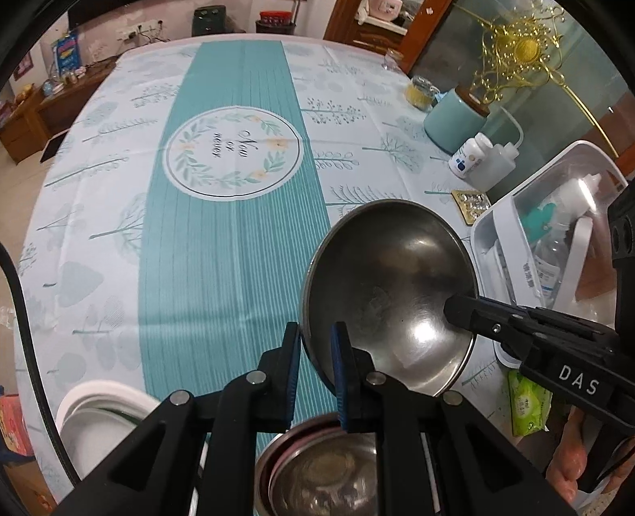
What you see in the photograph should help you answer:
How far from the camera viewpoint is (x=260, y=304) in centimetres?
24.9

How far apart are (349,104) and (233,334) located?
45.8cm

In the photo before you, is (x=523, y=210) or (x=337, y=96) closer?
(x=523, y=210)

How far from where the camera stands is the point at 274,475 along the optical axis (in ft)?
0.472

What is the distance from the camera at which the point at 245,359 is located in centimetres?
22.4

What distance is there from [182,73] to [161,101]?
0.390 feet

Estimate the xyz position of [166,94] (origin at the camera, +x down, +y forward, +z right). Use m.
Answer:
(-0.317, 0.337, -0.286)

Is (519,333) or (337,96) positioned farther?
(337,96)

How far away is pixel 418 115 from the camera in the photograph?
49.4cm

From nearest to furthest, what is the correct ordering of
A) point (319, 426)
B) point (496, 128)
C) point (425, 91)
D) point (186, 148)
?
point (319, 426) → point (186, 148) → point (496, 128) → point (425, 91)

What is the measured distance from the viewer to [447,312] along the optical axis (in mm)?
136

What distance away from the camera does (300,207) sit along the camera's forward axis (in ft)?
1.003

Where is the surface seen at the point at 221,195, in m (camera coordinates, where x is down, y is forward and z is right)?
(-0.077, 0.285, -0.118)

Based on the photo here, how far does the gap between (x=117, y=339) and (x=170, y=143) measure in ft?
0.912

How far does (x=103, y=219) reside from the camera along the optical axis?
0.231m

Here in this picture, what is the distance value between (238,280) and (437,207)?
0.325 meters

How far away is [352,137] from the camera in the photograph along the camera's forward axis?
0.387 meters

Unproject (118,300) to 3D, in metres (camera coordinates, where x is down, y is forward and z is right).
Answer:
(0.044, 0.207, -0.217)

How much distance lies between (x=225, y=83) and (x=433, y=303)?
506mm

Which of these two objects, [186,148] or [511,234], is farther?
[186,148]

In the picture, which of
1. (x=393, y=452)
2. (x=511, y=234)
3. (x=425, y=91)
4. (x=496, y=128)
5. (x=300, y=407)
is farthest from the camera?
(x=425, y=91)

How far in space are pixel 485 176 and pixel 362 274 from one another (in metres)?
0.453

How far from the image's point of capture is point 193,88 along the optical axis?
35.6 centimetres
